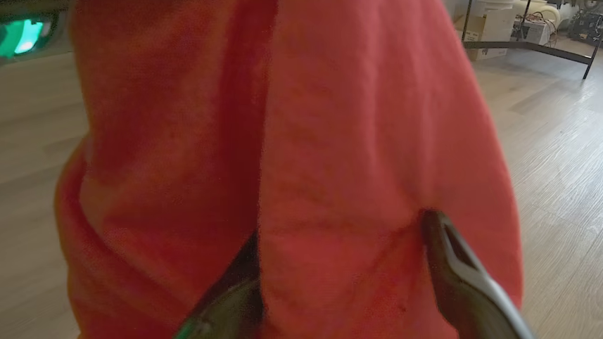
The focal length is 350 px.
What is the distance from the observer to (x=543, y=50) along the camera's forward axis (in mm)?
1889

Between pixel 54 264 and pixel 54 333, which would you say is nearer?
pixel 54 333

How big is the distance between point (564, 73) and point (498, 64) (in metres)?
0.374

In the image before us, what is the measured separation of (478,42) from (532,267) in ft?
5.478

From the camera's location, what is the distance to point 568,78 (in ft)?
5.757

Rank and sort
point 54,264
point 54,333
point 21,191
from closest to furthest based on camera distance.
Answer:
point 54,333 → point 54,264 → point 21,191

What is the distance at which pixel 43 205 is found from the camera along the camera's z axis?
976mm

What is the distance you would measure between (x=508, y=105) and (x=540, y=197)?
716mm

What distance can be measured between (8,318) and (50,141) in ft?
2.458

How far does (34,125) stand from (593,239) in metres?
1.810

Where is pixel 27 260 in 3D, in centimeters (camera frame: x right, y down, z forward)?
(-57.8, 19.4, 81.7)

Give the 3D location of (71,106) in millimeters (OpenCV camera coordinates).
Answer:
(-914, -253, 1522)

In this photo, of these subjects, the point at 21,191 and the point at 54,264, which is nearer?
the point at 54,264

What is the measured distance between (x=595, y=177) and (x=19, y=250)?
154.5cm

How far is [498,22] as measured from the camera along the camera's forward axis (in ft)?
6.423

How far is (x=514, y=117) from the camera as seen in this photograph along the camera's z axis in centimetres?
135.7

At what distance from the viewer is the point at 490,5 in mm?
1893

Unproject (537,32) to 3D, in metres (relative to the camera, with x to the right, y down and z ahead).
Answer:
(1.653, -0.967, 2.232)

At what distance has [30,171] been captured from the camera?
112.0 centimetres

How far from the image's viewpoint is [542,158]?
1077 mm

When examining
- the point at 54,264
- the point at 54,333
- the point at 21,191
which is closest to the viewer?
the point at 54,333

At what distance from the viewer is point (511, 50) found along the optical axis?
2271 millimetres
